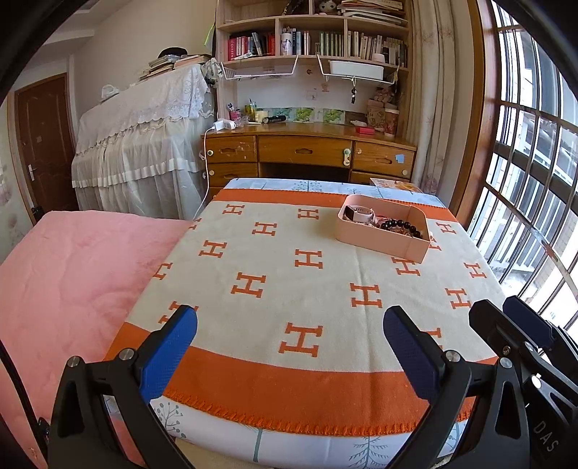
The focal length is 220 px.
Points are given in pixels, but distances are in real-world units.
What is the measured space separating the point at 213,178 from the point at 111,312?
1024 millimetres

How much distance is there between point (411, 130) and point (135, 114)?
70.02 inches

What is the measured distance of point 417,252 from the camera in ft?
1.15

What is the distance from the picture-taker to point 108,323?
0.38 metres

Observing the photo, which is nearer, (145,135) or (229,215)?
(229,215)

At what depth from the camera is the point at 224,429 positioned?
163 mm

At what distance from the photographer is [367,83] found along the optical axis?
1.15 m

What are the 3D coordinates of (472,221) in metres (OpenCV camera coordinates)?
(0.882, -0.112, 0.786)

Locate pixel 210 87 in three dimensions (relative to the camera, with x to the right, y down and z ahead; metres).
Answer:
(-0.496, -1.019, 1.107)

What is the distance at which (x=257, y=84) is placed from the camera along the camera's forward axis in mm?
1302

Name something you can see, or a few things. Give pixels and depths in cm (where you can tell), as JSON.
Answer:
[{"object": "brown door", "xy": [43, 144]}, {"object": "barred window", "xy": [535, 201]}, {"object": "patterned blanket", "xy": [289, 274], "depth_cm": 34.6}]

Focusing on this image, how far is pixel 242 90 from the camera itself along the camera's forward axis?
4.392 feet

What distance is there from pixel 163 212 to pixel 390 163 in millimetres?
1440

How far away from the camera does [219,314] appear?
0.28m

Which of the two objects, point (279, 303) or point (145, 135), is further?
point (145, 135)

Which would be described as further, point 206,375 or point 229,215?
point 229,215

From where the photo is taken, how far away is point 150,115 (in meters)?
1.06

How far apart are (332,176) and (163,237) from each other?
0.91 meters
